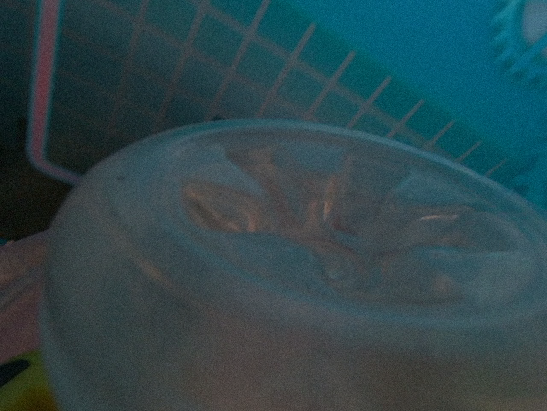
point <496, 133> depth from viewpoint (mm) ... 298
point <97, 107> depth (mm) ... 293
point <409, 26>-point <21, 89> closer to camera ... point <409, 26>
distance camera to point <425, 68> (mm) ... 262
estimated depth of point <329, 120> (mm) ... 295
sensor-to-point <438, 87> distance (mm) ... 271
